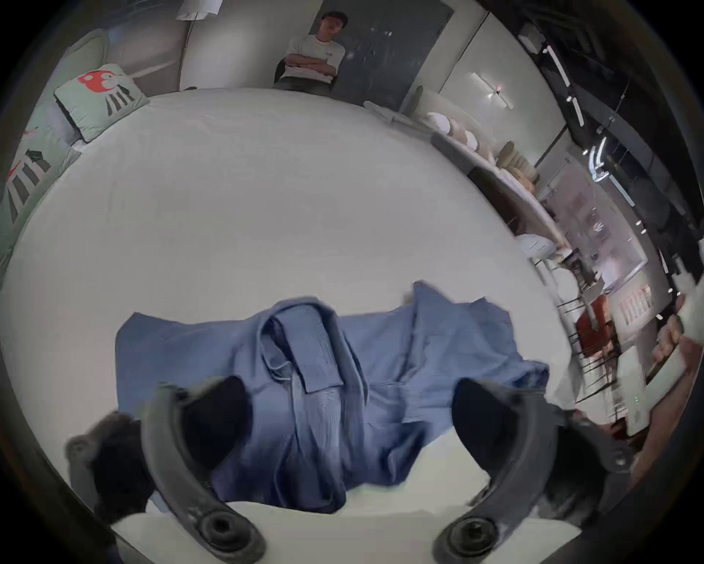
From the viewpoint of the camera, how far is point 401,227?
30.3cm

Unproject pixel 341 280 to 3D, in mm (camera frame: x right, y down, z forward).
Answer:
(-11, -1, 209)

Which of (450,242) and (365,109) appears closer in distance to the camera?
(450,242)

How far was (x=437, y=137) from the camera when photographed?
72.27 inches

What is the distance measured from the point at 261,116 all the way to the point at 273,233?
1.490 ft

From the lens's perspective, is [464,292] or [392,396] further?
[464,292]

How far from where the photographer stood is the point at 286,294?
0.177m

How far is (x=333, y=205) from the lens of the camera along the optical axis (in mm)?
271

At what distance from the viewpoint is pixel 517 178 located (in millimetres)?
3103

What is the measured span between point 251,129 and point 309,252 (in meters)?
0.374

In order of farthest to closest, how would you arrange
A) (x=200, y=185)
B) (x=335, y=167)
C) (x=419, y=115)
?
(x=419, y=115) → (x=335, y=167) → (x=200, y=185)

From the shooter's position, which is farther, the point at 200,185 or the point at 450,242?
the point at 450,242

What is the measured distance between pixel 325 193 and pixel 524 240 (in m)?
1.920

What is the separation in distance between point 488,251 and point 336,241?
1.183ft

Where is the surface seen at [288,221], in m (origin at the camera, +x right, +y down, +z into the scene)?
(-0.074, -0.069, 0.225)

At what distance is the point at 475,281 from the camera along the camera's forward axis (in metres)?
0.307

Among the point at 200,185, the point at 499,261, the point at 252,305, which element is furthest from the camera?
the point at 499,261

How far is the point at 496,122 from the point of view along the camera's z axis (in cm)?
233.3

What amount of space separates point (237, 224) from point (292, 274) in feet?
0.284

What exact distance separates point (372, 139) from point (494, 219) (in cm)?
47.0

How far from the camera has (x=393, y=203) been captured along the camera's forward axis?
1.102ft

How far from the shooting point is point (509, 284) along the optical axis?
36.4cm

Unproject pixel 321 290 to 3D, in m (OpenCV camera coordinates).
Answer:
(-0.029, 0.009, 0.193)
